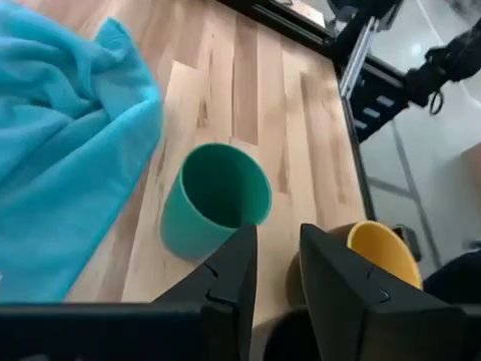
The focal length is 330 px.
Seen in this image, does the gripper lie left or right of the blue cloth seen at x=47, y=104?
right
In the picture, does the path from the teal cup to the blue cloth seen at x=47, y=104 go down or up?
up
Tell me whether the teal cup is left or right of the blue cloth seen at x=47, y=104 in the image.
right
